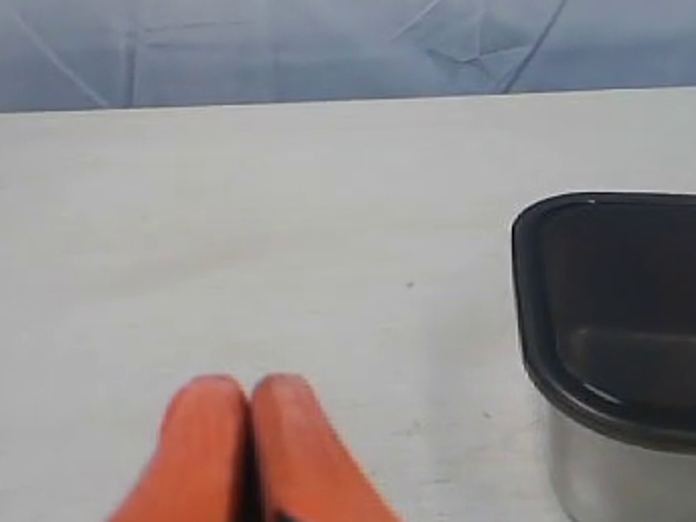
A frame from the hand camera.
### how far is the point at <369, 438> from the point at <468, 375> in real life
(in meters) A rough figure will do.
0.06

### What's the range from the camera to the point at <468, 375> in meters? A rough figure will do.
0.44

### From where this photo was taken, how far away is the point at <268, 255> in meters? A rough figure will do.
0.52

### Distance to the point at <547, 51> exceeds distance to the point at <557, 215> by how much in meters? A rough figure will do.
0.33

